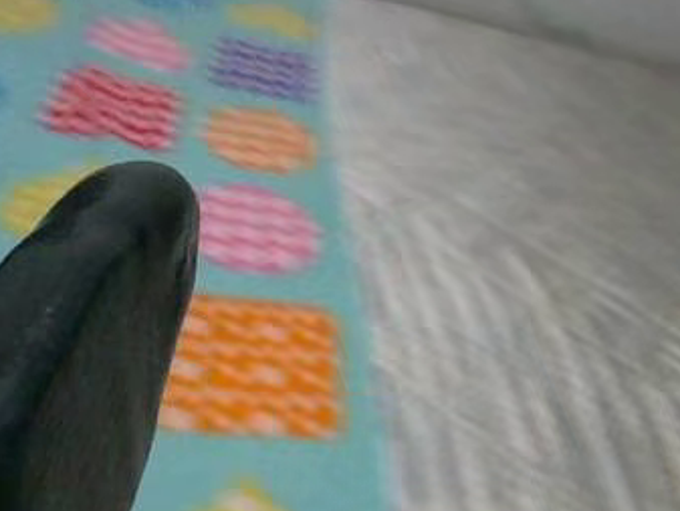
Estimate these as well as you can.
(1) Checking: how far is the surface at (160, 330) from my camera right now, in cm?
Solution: About 9.1cm
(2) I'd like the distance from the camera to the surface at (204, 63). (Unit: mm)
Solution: About 987mm
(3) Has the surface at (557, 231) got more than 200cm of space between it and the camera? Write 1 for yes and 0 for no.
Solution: 0
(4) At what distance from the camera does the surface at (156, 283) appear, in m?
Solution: About 0.088m
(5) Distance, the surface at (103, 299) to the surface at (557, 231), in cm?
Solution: About 86.3cm
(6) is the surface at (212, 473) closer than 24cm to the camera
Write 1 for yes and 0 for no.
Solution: 0
